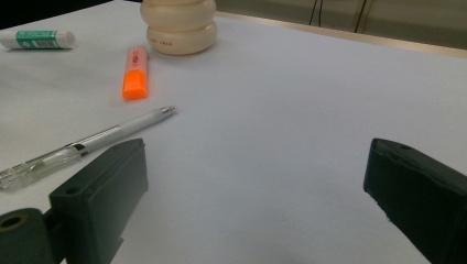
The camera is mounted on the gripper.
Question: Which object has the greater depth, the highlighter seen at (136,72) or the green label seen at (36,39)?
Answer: the green label

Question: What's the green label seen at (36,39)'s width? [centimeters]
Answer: about 2.5 cm

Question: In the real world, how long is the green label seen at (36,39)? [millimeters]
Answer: about 56 mm

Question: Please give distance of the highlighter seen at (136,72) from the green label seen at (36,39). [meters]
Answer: about 0.202 m

